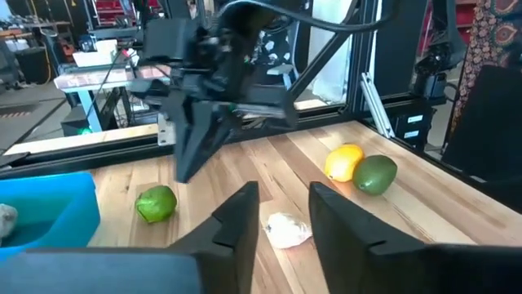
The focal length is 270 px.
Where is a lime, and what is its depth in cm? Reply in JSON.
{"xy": [157, 202], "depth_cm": 34.2}
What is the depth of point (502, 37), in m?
1.566
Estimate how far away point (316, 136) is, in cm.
55.8
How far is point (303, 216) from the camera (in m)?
0.351
